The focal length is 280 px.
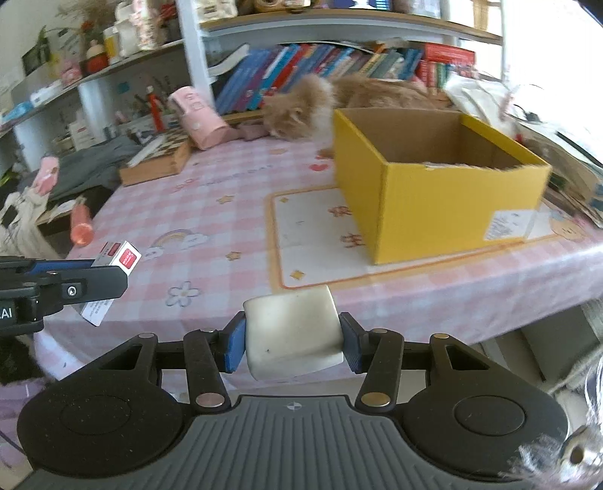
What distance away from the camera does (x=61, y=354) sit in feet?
1.027

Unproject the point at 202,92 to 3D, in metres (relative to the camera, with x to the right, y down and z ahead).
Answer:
(-0.232, -0.408, 0.620)

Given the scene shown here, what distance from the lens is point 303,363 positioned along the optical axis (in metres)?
0.117

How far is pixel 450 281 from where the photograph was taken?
0.263m

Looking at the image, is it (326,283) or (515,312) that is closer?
(326,283)

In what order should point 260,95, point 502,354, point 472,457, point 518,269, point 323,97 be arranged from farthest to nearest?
1. point 502,354
2. point 260,95
3. point 323,97
4. point 518,269
5. point 472,457

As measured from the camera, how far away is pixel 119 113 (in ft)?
2.404

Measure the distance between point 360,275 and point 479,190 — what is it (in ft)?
0.506

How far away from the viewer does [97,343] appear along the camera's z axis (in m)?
0.287

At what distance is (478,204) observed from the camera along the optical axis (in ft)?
0.805

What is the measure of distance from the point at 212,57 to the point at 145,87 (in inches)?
10.98

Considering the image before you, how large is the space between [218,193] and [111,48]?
63.1 cm

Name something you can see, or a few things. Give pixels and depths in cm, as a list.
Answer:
- white eraser block (293, 332): 12.2 cm

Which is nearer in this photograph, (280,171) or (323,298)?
(323,298)

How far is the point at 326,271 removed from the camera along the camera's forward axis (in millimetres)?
294

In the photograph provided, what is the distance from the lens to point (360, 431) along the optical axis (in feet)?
0.149

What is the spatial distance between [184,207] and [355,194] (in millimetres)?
272

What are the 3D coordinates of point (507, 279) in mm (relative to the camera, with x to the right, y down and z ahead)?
(258, 35, 263)
